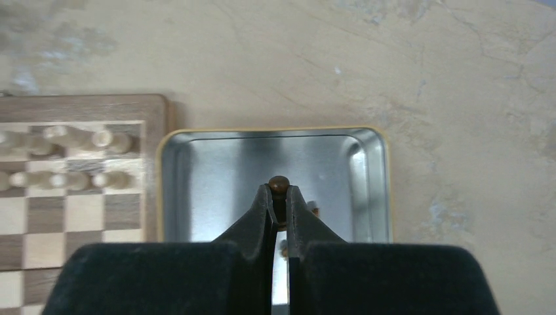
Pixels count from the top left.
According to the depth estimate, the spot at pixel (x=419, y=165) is 29 cm from the camera.
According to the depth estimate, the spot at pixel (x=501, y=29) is 30 cm from the camera.
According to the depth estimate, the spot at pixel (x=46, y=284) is 23 cm from the camera.
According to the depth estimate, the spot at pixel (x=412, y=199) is 28 cm from the camera.
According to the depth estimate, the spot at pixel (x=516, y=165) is 29 cm from the camera.
